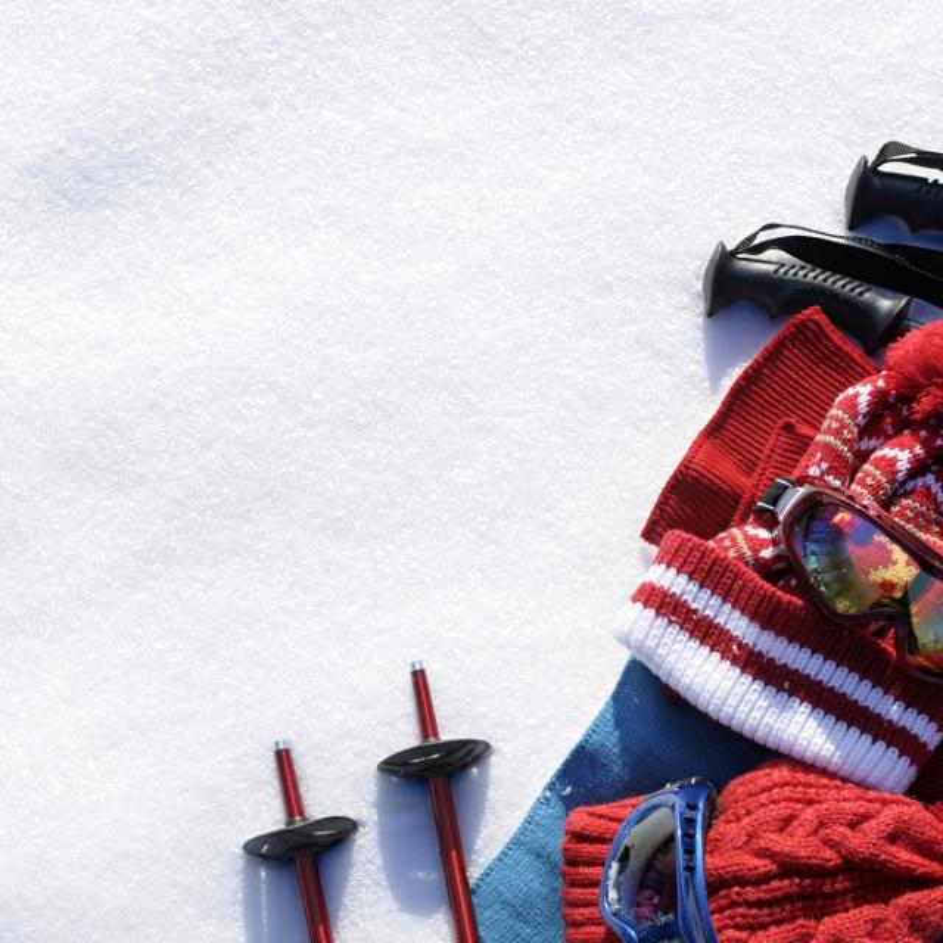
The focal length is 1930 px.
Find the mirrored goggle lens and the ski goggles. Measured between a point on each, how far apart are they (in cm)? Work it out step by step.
Mirrored goggle lens: at (647, 878), depth ≈ 130.0 cm
Ski goggles: at (662, 868), depth ≈ 129.6 cm
Gap in the image plane ≈ 1.2 cm
Depth gap = 130.0 − 129.6 = 0.4 cm
Total distance = √(gap in the image plane² + depth gap²) = √(1.2² + 0.4²) = 1.3 cm
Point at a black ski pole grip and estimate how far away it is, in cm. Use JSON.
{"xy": [803, 293], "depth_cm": 143.4}
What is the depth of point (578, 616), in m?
1.418
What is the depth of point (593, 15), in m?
1.504
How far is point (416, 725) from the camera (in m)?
1.411
